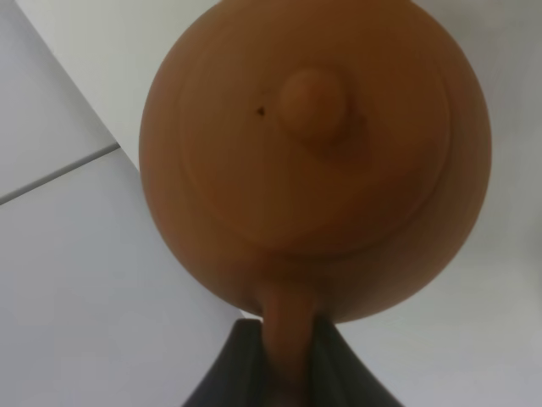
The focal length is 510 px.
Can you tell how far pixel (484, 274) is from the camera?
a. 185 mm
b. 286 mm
a

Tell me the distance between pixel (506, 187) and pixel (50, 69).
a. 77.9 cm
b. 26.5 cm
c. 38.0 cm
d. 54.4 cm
b

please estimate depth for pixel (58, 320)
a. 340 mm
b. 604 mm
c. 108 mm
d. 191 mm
a

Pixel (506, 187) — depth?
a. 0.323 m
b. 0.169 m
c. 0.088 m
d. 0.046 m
b

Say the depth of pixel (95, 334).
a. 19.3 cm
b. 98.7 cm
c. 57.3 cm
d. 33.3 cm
d

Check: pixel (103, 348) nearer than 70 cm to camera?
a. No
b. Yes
b

